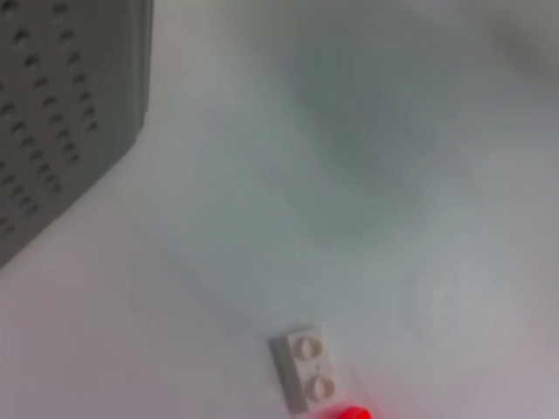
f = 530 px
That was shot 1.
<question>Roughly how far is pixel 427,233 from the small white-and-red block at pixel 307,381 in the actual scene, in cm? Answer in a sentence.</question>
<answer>The distance of pixel 427,233 from the small white-and-red block at pixel 307,381 is about 8.9 centimeters.</answer>
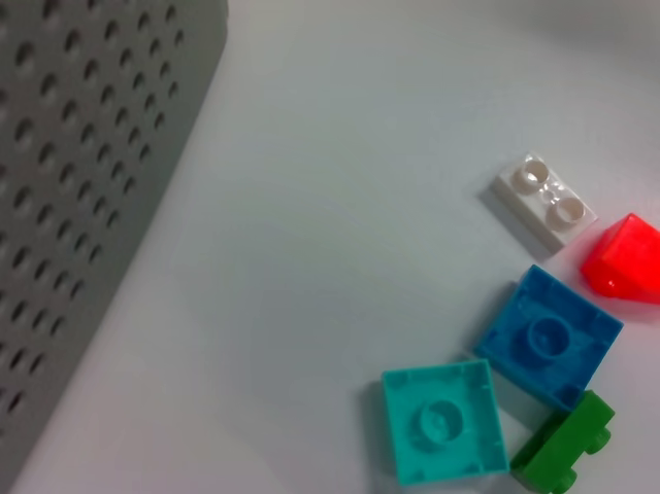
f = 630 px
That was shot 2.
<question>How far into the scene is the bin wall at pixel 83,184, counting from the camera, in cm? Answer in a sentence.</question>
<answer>The bin wall at pixel 83,184 appears at a camera distance of 14.5 centimeters.</answer>
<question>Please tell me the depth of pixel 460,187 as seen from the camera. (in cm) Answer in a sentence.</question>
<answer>The picture puts pixel 460,187 at a depth of 20.8 centimeters.</answer>
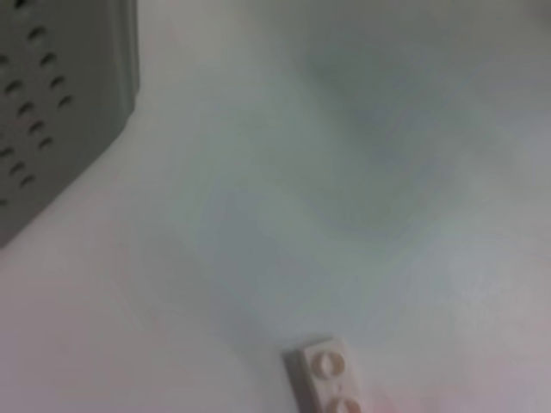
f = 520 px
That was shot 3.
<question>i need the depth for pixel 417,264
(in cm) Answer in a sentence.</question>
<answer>The camera sees pixel 417,264 at a depth of 20.5 centimeters.</answer>
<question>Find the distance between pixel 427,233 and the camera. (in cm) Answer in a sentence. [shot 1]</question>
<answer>Pixel 427,233 is at a depth of 24.7 centimeters.</answer>
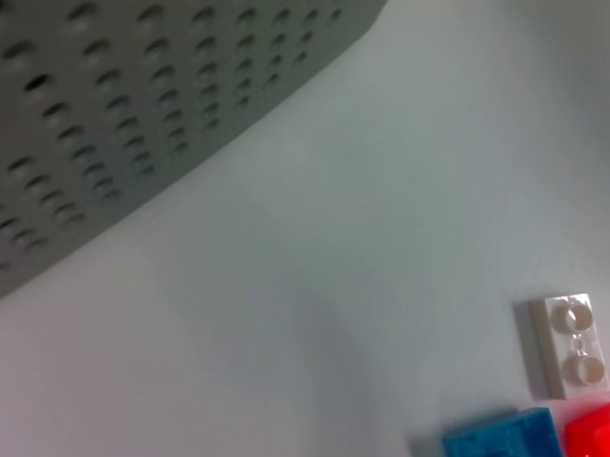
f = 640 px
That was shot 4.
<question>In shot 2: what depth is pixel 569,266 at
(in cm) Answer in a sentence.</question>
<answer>The depth of pixel 569,266 is 20.1 centimeters.</answer>
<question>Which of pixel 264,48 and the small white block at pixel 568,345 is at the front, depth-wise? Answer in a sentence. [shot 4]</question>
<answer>Measured from the camera, the closer of pixel 264,48 and the small white block at pixel 568,345 is pixel 264,48.</answer>
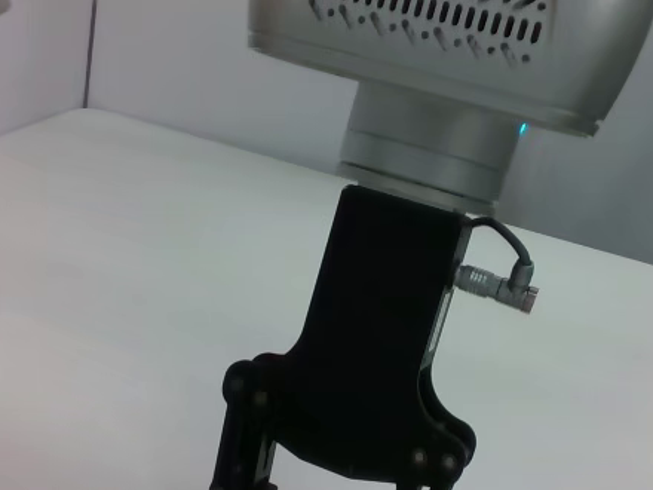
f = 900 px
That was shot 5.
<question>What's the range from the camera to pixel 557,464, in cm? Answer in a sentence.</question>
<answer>Pixel 557,464 appears at a camera distance of 44.0 centimeters.</answer>
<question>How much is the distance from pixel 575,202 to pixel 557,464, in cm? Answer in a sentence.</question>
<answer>The actual distance between pixel 575,202 and pixel 557,464 is close to 40.5 centimeters.</answer>
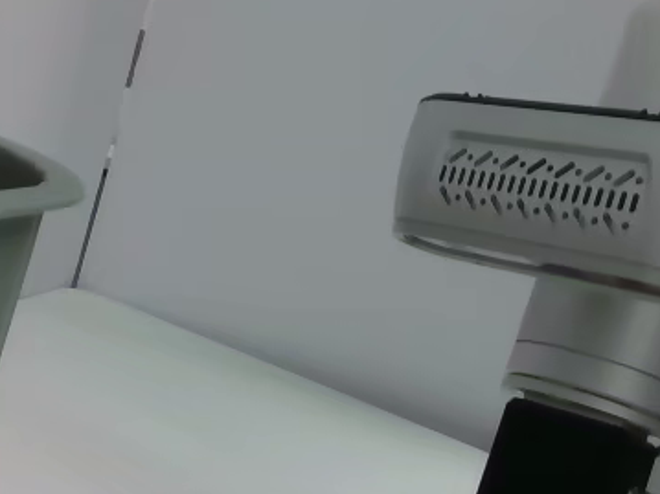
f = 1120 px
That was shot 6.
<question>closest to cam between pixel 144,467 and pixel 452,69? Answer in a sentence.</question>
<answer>Of pixel 144,467 and pixel 452,69, the shallower in depth is pixel 144,467.</answer>
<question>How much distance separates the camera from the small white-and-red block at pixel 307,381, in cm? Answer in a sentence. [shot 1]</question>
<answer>The depth of the small white-and-red block at pixel 307,381 is 20.9 centimeters.</answer>
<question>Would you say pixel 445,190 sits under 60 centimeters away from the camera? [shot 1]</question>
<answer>Yes.</answer>
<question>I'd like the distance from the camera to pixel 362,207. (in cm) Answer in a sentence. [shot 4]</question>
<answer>The range from the camera to pixel 362,207 is 20.4 centimeters.</answer>
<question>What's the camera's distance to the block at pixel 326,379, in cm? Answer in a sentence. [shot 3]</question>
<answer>The block at pixel 326,379 lies at roughly 17.9 centimeters from the camera.</answer>
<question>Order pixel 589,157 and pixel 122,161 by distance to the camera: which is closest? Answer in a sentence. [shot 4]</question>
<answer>Of pixel 589,157 and pixel 122,161, nearest the camera position is pixel 122,161.</answer>
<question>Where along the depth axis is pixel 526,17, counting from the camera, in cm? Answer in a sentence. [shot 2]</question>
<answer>Seen from the camera, pixel 526,17 lies at a depth of 22.6 centimeters.</answer>
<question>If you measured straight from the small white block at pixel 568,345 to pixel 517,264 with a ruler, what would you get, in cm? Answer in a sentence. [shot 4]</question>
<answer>From the small white block at pixel 568,345 to pixel 517,264 it is 2.9 centimeters.</answer>
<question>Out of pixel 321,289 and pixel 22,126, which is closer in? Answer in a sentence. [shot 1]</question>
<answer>From the camera's viewpoint, the closer of pixel 321,289 and pixel 22,126 is pixel 22,126.</answer>
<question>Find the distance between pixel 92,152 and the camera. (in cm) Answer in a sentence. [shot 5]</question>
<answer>Looking through the camera, pixel 92,152 is about 72.2 centimeters away.</answer>
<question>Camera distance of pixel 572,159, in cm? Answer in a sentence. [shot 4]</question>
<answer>In camera coordinates, pixel 572,159 has a depth of 21.6 centimeters.</answer>
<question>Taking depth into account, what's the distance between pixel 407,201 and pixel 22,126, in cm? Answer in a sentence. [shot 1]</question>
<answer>The segment joining pixel 407,201 and pixel 22,126 has a length of 17.1 centimeters.</answer>
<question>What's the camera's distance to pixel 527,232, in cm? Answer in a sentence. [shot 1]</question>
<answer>Relative to the camera, pixel 527,232 sits at a depth of 25.8 centimeters.</answer>
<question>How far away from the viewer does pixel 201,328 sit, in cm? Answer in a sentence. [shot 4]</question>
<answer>The z-distance from the camera to pixel 201,328 is 19.0 centimeters.</answer>
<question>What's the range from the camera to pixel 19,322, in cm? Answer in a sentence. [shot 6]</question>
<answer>Measured from the camera, pixel 19,322 is 73.1 centimeters away.</answer>
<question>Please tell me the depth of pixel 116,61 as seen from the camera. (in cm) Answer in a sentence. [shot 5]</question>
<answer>Pixel 116,61 lies at roughly 81.2 centimeters from the camera.</answer>
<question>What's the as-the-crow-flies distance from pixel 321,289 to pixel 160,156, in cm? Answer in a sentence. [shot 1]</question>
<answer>The distance of pixel 321,289 from pixel 160,156 is about 9.1 centimeters.</answer>
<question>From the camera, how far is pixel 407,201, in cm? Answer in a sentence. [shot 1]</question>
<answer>Pixel 407,201 sits 25.0 centimeters from the camera.</answer>
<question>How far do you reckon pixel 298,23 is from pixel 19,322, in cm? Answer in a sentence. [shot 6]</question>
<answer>From pixel 298,23 to pixel 19,322 it is 28.6 centimeters.</answer>
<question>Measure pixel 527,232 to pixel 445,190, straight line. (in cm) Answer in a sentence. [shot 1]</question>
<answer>Pixel 527,232 and pixel 445,190 sit about 4.4 centimeters from each other.</answer>
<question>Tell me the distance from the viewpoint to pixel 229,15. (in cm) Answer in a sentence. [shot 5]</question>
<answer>The depth of pixel 229,15 is 78.5 centimeters.</answer>
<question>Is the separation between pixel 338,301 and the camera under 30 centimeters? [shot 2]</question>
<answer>Yes.</answer>
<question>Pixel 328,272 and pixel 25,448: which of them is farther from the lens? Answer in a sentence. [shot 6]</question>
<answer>Seen from the camera, of pixel 328,272 and pixel 25,448 the further one is pixel 328,272.</answer>
